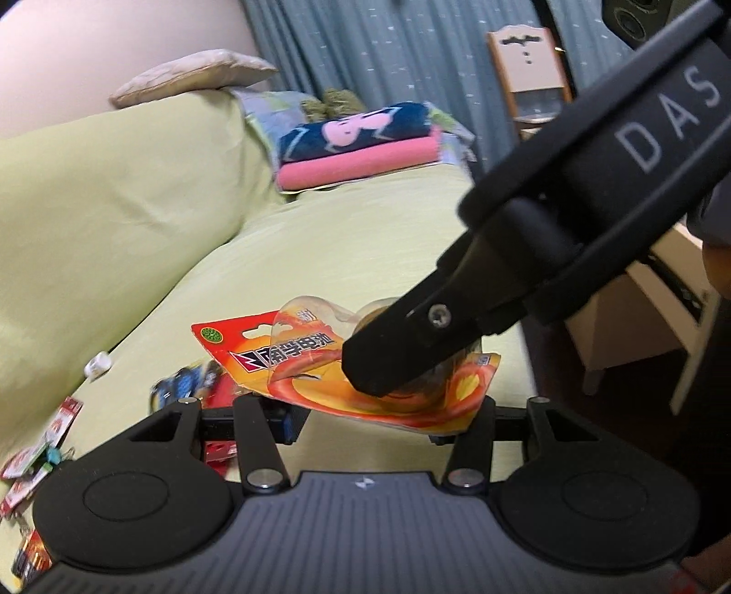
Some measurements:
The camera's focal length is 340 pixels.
1. Guess how far point column 253, row 119 is from the lens. Answer in millimeters.
858
2. Does point column 319, row 265 fall at a range of less than 300 mm from the camera? (yes/no)
no
3. Of point column 245, row 229 and point column 161, row 399, which sits deeper in the scene?
point column 245, row 229
